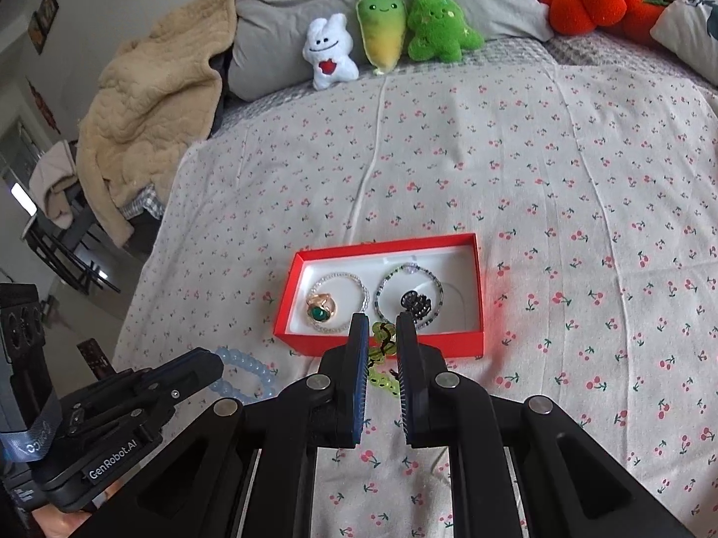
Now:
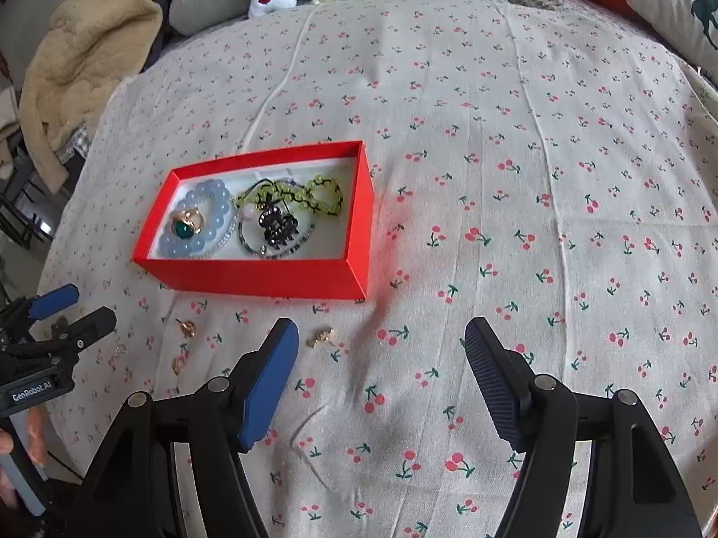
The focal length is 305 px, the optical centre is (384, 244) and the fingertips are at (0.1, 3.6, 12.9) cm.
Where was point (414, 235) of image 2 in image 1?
[515, 303]
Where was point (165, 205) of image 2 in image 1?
[294, 286]
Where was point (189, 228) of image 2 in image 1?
[325, 313]
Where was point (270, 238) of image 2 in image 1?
[410, 317]
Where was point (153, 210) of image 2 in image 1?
[285, 291]
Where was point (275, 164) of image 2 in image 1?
[399, 251]
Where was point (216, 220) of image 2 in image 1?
[352, 301]
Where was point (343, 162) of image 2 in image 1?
[460, 250]
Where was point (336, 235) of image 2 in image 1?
[463, 311]
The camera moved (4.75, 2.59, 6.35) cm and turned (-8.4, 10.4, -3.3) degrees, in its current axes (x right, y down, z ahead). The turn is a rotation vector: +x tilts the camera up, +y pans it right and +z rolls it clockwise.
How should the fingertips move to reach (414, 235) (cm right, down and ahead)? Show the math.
In image 1: (515, 303)
Lens distortion: too large to triangulate
Depth ≈ 21.4 cm
Right of the camera = (x - centre x) · depth / focal length = (414 - 384) · 21.4 / 305 = 2.1 cm
Down from the camera = (y - centre y) · depth / focal length = (235 - 244) · 21.4 / 305 = -0.6 cm
Offset = (right, down, depth) - fingertips = (2.1, -0.6, 21.4) - (0.1, 3.6, 12.9) = (2.0, -4.2, 8.5) cm
Would closing now pinch that exact spot? no
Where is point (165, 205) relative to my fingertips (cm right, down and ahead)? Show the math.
In image 1: (294, 286)
Lens distortion: too large to triangulate
Depth ≈ 21.2 cm
Right of the camera ≈ -18.9 cm
Down from the camera ≈ -3.4 cm
Offset = (right, down, depth) - fingertips = (-18.9, -3.4, 21.2) - (0.1, 3.6, 12.9) = (-19.0, -7.0, 8.3) cm
Would closing now pinch that exact spot? no
